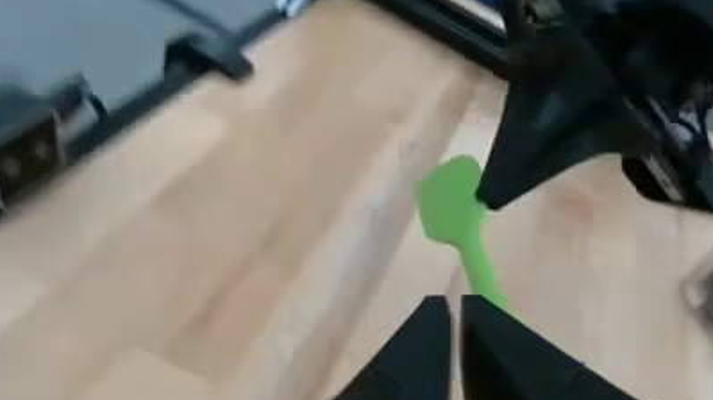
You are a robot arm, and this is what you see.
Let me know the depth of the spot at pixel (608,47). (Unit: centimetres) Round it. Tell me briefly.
The estimated depth of the spot at pixel (608,47) from the camera is 25 centimetres.
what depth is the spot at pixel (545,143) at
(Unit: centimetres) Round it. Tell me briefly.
The spot at pixel (545,143) is at a depth of 26 centimetres.
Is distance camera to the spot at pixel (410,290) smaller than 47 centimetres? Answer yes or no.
Yes.
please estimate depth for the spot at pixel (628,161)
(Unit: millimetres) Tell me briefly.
The spot at pixel (628,161) appears at a camera distance of 309 millimetres.
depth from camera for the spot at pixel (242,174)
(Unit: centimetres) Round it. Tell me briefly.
The z-distance from the camera to the spot at pixel (242,174) is 39 centimetres.
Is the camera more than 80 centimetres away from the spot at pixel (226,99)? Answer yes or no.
No.
